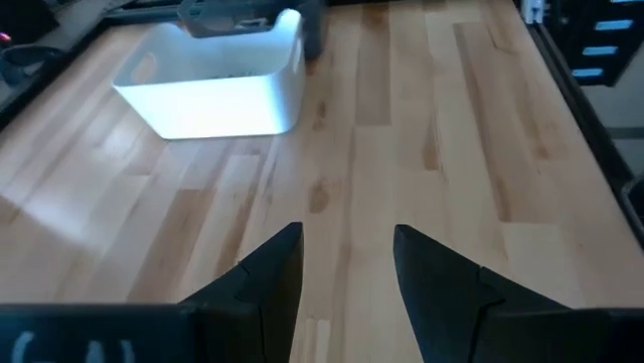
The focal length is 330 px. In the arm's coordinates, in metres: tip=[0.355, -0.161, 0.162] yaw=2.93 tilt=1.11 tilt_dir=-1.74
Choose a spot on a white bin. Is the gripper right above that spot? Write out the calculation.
White bin: pixel (216, 86)
Where the gripper would land: below the image
Gap right in the image ≈ -0.123 m
Gap up in the image ≈ 0.230 m
Image right, in the arm's axes = (cos(yaw), sin(yaw)) = (cos(2.93), sin(2.93)) = (-0.978, 0.210)
Image up, in the arm's axes = (-sin(yaw), cos(yaw)) = (-0.210, -0.978)
Move = gap right × image right + gap up × image up = -0.123 × (-0.978, 0.210) + 0.230 × (-0.210, -0.978) = (0.072, -0.251) m
Goal = tip + move = (0.355, -0.161) + (0.072, -0.251) = (0.427, -0.412) m
Distance to move = √(0.072² + (-0.251)²) = 0.261 m
Lined up (within 0.02 m)? 0.261 ≥ 0.02, so no
